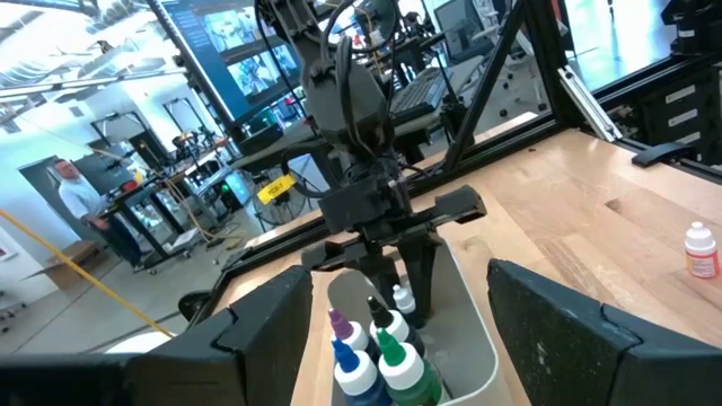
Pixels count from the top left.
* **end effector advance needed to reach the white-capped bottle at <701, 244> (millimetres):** 161
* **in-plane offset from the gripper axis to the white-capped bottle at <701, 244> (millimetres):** right by 253 / down by 69
